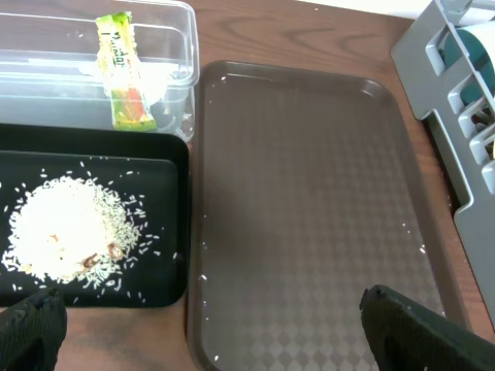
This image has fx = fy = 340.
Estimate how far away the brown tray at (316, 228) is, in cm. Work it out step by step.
Physical size ≈ 30.1 cm
Edge pixels: (193, 215), (436, 223)
Size in the image = √((436 - 193)² + (223 - 215)²) = 243 px
Distance = focal length × physical size / size in the image = 340 × 30.1 / 243 = 42.1 cm
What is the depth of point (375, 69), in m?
0.545
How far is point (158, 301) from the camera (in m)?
0.330
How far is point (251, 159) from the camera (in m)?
0.425
